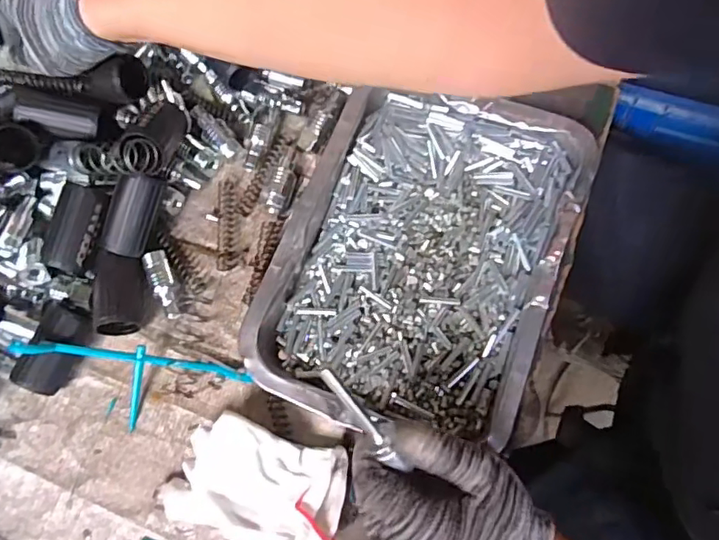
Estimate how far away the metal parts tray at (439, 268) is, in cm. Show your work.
Endpoints: (449, 102), (342, 435)
Actual size ~ 25.3 cm
Size in the image = sqrt((449 - 342)**2 + (435 - 102)**2) = 350 px
Focal length ~ 560 px
Distance = focal length * actual size / size in the image = 560 * 25.3 / 350 = 40.5 cm
